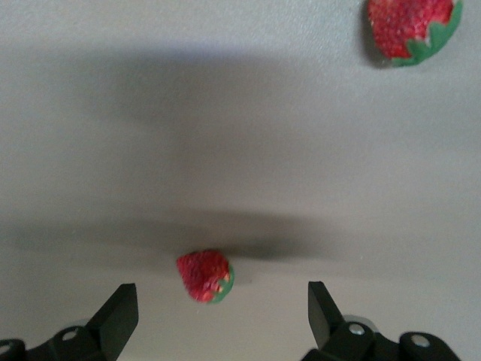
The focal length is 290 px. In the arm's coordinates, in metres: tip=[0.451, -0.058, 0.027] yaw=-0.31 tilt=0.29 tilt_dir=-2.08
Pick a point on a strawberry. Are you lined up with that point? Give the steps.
Strawberry: at (411, 29)
Where the gripper would land: (226, 262)
Error right in the picture: about 0.081 m
Error up in the picture: about 0.129 m
Picture right, in the arm's axes = (cos(yaw), sin(yaw)) = (cos(-0.31), sin(-0.31)) = (0.952, -0.305)
Picture up, in the arm's axes = (-sin(yaw), cos(yaw)) = (0.305, 0.952)
Move = error right * picture right + error up * picture up = 0.081 * (0.952, -0.305) + 0.129 * (0.305, 0.952) = (0.116, 0.098) m
New position = tip + move = (0.451, -0.058) + (0.116, 0.098) = (0.567, 0.040) m
Length of the move = sqrt(0.116^2 + 0.098^2) = 0.152 m
Lined up (within 0.02 m)? 0.152 >= 0.02, so no
